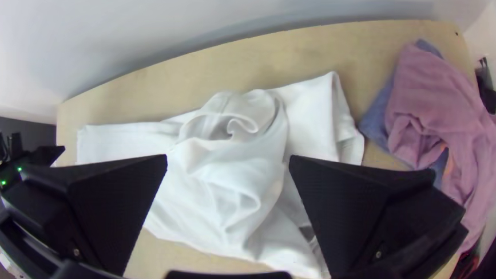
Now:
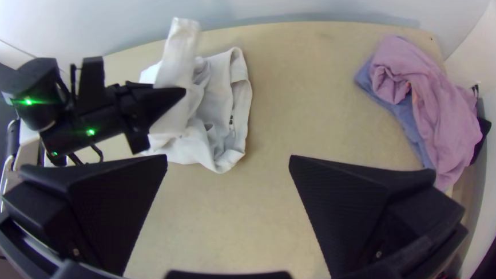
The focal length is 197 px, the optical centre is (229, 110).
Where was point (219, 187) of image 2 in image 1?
[196, 259]
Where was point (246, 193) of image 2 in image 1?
[224, 268]
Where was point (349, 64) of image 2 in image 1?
[351, 98]
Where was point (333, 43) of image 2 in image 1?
[325, 64]
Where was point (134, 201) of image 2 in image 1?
on the gripper
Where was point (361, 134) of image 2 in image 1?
hidden
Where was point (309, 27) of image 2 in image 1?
[284, 42]
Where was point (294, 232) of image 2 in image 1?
out of view
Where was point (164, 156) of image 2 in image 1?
on the gripper
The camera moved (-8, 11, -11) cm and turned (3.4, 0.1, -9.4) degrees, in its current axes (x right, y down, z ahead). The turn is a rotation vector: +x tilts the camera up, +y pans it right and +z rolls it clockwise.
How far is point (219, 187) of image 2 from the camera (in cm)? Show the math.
In image 1: (196, 259)
Lens distortion: too large to triangulate
Estimated depth ≈ 35.3 cm
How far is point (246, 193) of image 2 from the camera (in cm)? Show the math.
In image 1: (224, 268)
Lens distortion: too large to triangulate
Estimated depth ≈ 33.2 cm
